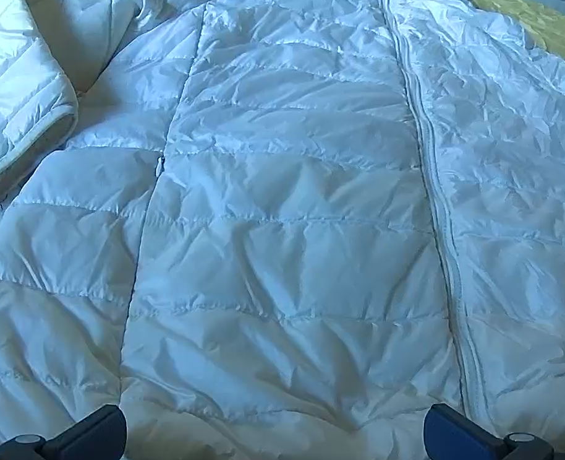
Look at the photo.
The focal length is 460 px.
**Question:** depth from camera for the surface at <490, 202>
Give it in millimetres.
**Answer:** Estimated at 285 millimetres.

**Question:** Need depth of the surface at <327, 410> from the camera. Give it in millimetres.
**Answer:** Depth: 184 millimetres.

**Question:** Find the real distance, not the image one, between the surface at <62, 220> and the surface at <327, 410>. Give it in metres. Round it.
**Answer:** It comes to 0.17 metres.

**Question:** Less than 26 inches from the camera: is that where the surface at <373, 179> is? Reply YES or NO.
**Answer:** YES

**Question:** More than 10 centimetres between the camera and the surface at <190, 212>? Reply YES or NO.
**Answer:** YES

